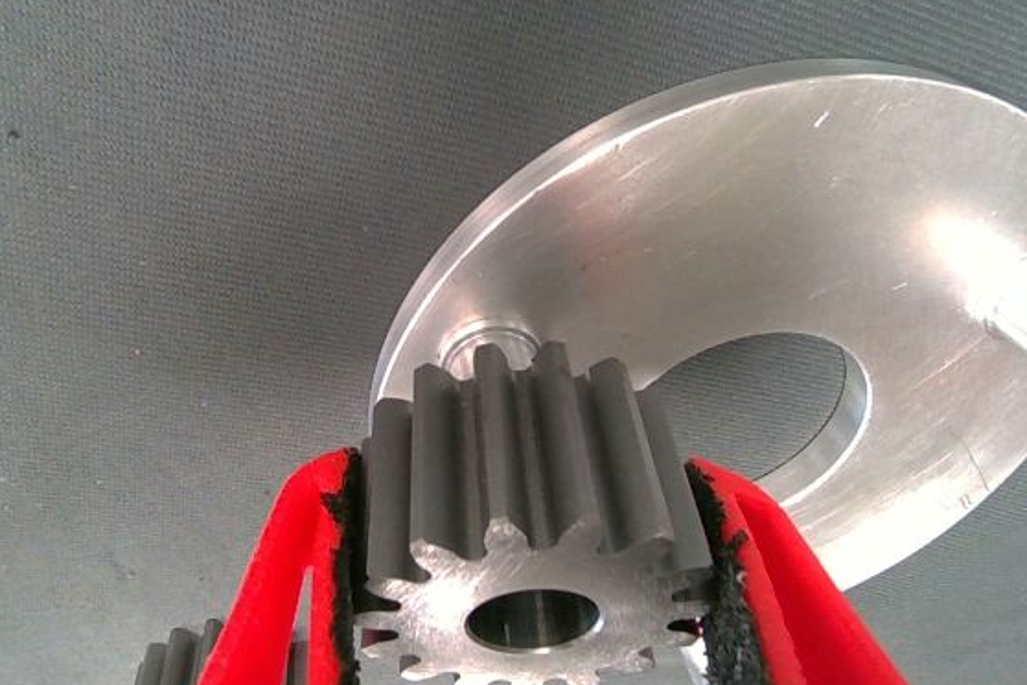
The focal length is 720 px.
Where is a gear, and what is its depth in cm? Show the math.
Pixel: (538, 547)
Opposite edges: (366, 513), (699, 524)
Span in pixels = √((699 - 366)² + (524 - 513)²) = 333 px
True span ≈ 3.7 cm
Depth = focal length · true span / span in pixels = 720 · 3.7 / 333 = 8.0 cm
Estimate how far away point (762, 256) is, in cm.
10.8
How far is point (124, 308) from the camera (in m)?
0.107
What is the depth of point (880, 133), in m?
0.096
